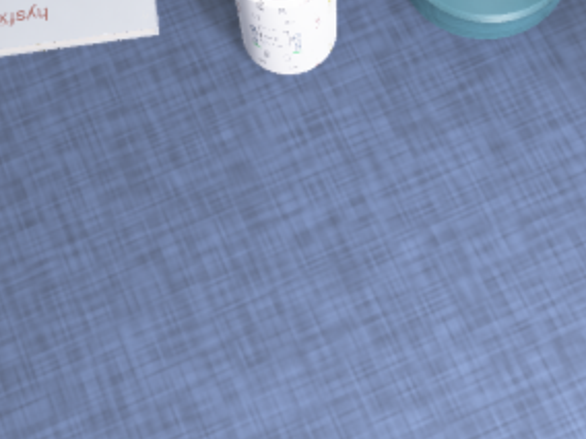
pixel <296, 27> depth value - 75.6 cm.
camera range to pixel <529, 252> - 77.6 cm.
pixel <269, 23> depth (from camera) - 75.1 cm.
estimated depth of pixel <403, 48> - 83.5 cm.
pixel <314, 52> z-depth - 80.4 cm.
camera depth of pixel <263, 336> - 76.4 cm.
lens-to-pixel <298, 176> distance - 80.4 cm.
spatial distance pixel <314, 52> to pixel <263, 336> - 22.8 cm.
